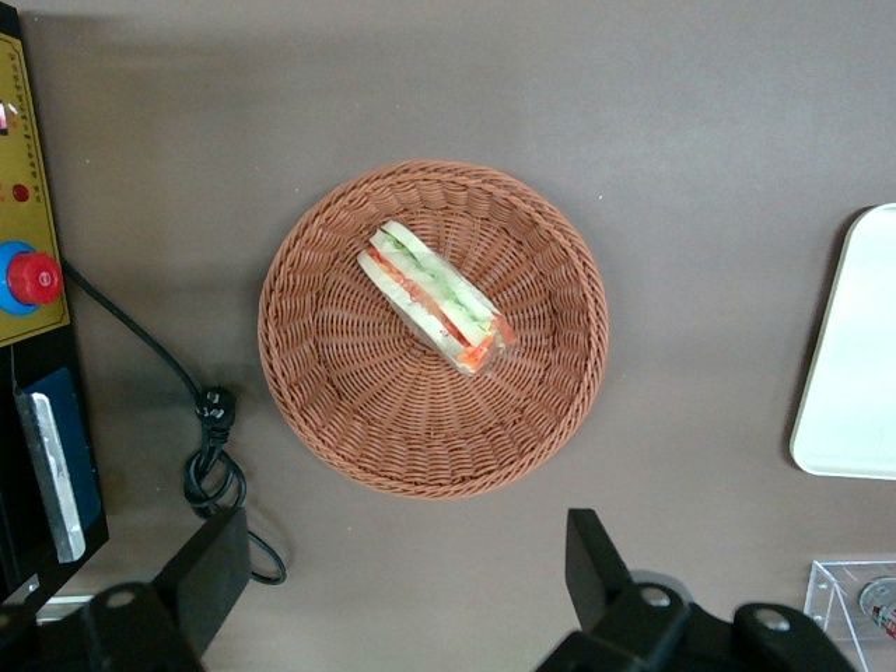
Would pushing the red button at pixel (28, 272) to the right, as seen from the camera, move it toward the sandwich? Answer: yes
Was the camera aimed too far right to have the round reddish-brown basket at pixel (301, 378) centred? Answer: yes
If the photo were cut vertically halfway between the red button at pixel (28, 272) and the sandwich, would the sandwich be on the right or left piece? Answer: right
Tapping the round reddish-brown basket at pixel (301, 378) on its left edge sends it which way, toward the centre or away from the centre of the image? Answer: toward the centre
